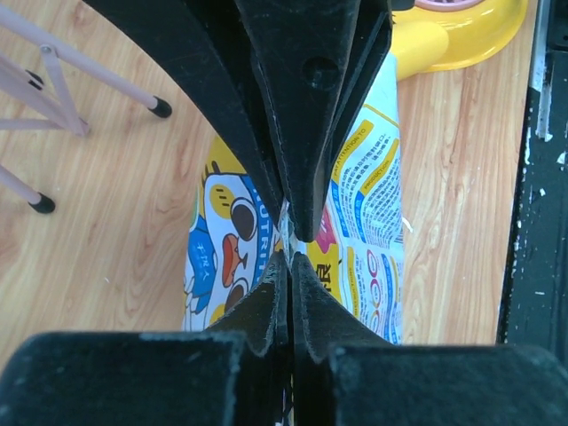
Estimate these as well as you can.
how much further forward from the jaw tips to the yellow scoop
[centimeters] 32.1 centimeters
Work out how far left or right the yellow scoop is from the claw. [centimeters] right 15.8 centimeters
